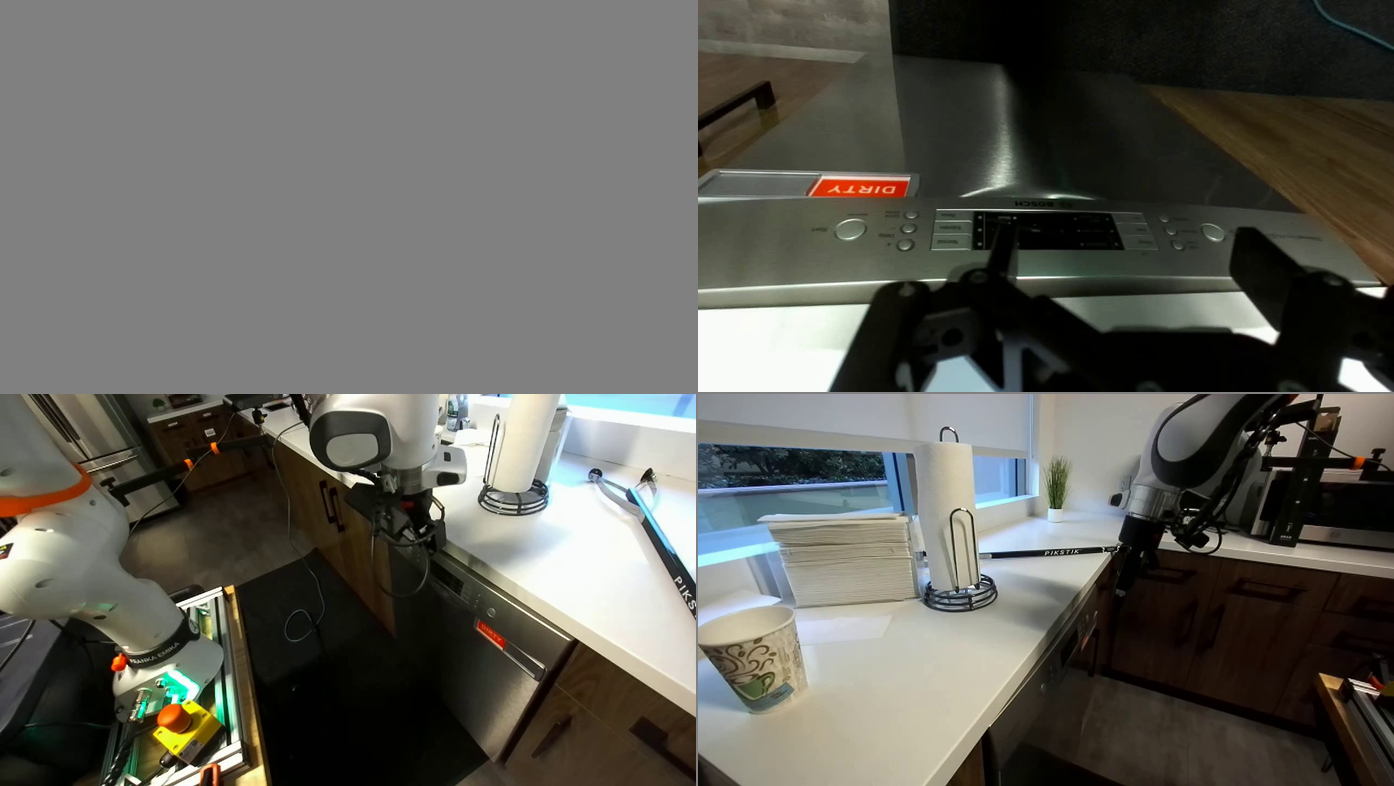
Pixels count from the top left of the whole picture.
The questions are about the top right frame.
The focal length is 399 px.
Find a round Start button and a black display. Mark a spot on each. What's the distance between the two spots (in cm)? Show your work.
Round Start button: pixel (851, 228), depth ≈ 29.6 cm
Black display: pixel (1056, 231), depth ≈ 32.1 cm
Offset across the image ≈ 15.3 cm
Depth offset = 32.1 - 29.6 = 2.5 cm
Distance = √(offset across the image² + depth offset²) = √(15.3² + 2.5²) = 15.5 cm
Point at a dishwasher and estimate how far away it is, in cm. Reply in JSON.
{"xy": [953, 125], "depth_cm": 52.3}
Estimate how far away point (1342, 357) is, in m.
0.081
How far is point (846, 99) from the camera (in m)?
0.562
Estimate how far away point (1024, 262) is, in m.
0.290
